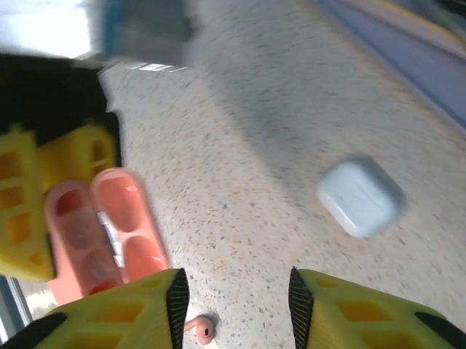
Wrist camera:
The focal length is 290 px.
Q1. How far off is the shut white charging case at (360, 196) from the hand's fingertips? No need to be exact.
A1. ~16 centimeters

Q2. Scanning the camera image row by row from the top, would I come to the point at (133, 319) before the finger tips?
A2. no

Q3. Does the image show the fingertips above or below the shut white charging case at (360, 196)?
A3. below

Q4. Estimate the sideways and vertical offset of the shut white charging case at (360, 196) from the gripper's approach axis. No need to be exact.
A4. right by 10 centimeters, then down by 4 centimeters

